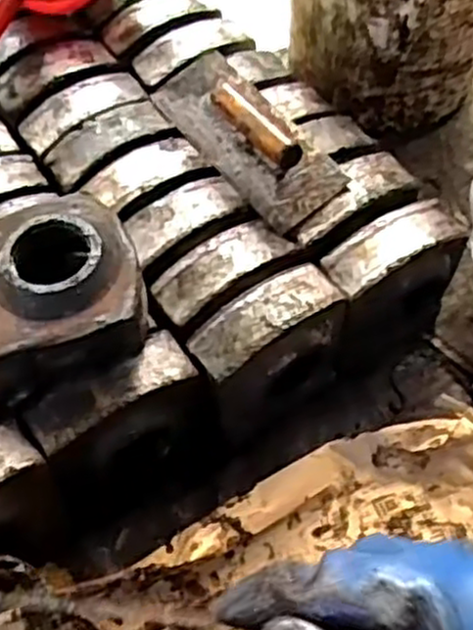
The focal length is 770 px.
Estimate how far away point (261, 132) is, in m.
0.830
